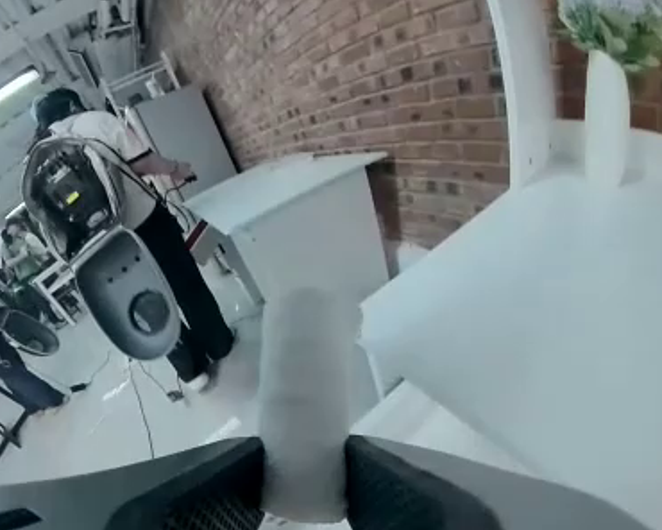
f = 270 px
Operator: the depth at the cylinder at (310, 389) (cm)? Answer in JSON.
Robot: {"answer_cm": 9.6}
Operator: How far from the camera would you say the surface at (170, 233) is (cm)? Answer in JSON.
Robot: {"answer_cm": 96.7}
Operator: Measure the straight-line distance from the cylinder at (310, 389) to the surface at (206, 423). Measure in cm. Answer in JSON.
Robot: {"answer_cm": 116.9}
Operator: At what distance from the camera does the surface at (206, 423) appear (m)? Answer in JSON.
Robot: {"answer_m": 0.945}
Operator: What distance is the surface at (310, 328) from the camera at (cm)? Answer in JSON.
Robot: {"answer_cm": 10.5}
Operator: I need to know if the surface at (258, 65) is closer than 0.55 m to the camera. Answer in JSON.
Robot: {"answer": false}
